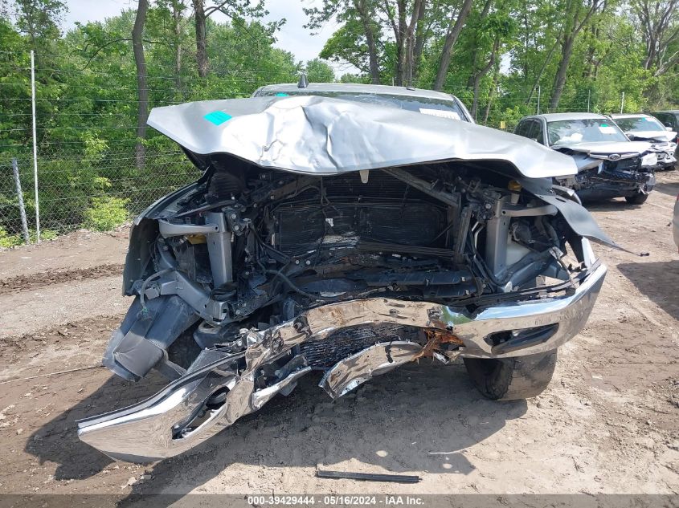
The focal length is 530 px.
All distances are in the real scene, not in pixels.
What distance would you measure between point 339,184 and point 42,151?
26.6 ft

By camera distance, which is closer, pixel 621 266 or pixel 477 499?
pixel 477 499

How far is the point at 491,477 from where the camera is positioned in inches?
111

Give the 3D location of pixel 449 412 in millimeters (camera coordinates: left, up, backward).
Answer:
(-722, -1038, -3457)

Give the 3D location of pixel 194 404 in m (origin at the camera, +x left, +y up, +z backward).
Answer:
(0.67, -0.70, -2.43)

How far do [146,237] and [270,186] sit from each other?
817 mm

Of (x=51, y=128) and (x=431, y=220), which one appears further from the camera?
(x=51, y=128)

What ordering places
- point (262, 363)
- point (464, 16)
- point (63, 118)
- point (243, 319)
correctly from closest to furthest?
point (262, 363), point (243, 319), point (63, 118), point (464, 16)

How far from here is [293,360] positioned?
292 cm

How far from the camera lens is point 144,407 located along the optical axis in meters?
2.32

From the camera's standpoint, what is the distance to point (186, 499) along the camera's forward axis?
267 centimetres

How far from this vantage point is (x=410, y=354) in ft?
9.55

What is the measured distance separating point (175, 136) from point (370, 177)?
4.17 feet

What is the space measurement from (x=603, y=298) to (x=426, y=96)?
2.76 m

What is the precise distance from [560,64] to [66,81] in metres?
19.2

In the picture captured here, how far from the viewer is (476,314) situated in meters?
2.71

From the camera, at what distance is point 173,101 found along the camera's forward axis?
36.2ft

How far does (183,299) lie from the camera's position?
10.0 feet

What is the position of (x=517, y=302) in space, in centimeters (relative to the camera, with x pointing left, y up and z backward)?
(-96, -26, -283)

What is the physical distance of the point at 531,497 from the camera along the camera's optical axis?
2.67 metres

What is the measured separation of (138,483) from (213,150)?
1.80 m

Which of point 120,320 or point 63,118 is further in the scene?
point 63,118

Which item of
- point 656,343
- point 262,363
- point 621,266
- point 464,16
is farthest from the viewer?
point 464,16
